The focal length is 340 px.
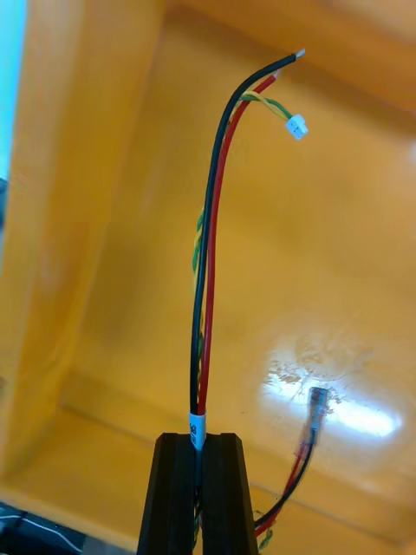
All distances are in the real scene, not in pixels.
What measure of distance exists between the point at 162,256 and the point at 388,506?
0.861ft

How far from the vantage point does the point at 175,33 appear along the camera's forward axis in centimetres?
14.8

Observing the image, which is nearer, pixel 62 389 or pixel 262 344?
pixel 262 344

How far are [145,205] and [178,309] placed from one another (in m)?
0.067

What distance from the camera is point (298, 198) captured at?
17.2 cm

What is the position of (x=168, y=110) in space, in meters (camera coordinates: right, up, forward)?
(-0.015, 0.080, 0.164)

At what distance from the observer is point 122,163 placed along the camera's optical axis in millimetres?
176

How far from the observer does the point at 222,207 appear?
18.1cm

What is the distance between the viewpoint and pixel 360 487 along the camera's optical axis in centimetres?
25.9

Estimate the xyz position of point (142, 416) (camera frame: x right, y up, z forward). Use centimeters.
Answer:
(-4.5, -10.8, 26.4)

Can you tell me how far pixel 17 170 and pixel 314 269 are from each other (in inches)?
5.80

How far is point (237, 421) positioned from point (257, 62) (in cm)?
22.4

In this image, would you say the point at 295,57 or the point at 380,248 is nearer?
the point at 295,57

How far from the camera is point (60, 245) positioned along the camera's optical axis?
14.7cm

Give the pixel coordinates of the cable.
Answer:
(211, 286)

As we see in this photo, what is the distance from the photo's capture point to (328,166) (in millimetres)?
163

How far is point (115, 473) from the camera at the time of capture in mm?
253
